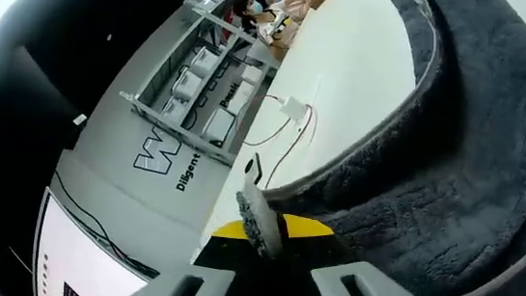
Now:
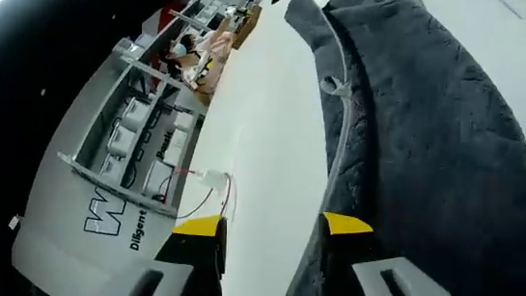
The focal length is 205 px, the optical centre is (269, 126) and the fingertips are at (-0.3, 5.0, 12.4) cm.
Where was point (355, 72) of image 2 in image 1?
[437, 18]
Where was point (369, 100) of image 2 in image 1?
[447, 37]
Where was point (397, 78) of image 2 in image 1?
[468, 26]
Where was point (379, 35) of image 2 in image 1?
out of view
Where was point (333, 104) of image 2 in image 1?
[420, 41]
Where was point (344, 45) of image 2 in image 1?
out of view
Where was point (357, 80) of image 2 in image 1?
[439, 22]
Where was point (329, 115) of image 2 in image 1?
[416, 48]
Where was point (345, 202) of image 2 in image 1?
[428, 97]
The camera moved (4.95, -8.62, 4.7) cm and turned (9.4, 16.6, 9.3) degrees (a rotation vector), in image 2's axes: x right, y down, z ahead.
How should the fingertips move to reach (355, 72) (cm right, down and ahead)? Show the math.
In image 1: (437, 18)
Lens distortion: too large to triangulate
Estimated depth ≈ 22.2 cm
Right of the camera ≈ 10.2 cm
Down from the camera ≈ -6.4 cm
Offset = (right, down, depth) - fingertips = (10.2, -6.4, 22.2) - (-0.3, 5.0, 12.4) = (10.5, -11.4, 9.8) cm
Between the fingers? no
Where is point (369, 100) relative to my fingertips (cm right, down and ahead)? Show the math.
In image 1: (447, 37)
Lens distortion: too large to triangulate
Estimated depth ≈ 20.0 cm
Right of the camera ≈ 10.7 cm
Down from the camera ≈ -2.8 cm
Offset = (right, down, depth) - fingertips = (10.7, -2.8, 20.0) - (-0.3, 5.0, 12.4) = (11.0, -7.8, 7.6) cm
Between the fingers? no
